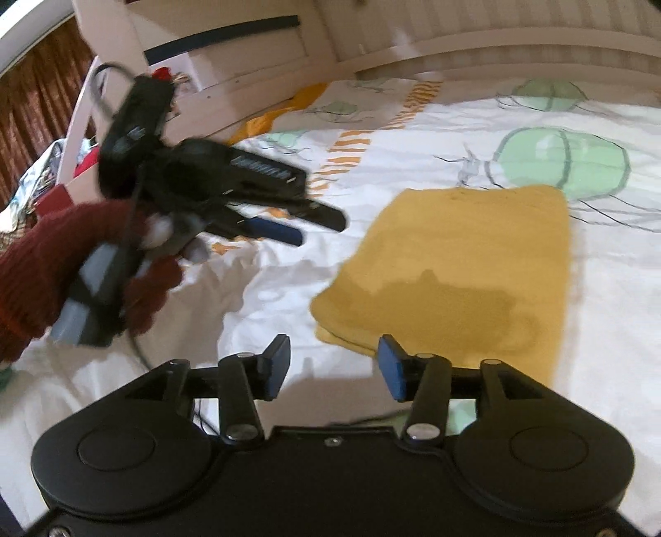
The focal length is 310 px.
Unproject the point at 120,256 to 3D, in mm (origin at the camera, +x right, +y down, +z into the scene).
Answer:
(-116, -9, 139)

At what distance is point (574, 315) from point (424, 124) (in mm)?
633

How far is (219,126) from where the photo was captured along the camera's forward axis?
2.925 feet

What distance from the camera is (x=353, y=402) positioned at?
0.617 feet

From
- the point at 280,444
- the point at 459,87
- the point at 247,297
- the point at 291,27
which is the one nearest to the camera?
the point at 280,444

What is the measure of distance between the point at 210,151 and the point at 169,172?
0.083ft

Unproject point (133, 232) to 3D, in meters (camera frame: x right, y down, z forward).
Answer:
(-0.108, -0.021, 0.141)

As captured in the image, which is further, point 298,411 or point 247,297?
point 247,297

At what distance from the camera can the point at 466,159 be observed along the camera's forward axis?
17.75 inches

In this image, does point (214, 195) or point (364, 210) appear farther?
point (364, 210)

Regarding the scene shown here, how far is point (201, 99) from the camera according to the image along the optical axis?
0.83 metres

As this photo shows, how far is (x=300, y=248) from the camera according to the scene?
374 mm

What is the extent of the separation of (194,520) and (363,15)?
1449 mm

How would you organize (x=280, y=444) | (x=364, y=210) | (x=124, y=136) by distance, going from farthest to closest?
(x=364, y=210), (x=124, y=136), (x=280, y=444)

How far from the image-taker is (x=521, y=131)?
0.41 metres

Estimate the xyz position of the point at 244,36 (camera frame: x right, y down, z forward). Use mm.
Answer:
(-331, -874, 866)

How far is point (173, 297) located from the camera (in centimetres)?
30.8

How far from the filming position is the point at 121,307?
144 millimetres

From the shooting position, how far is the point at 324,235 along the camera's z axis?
1.242 feet

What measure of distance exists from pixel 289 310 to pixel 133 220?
0.18m

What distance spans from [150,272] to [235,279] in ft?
0.65

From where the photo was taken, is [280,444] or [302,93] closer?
[280,444]

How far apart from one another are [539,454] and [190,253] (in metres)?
0.20
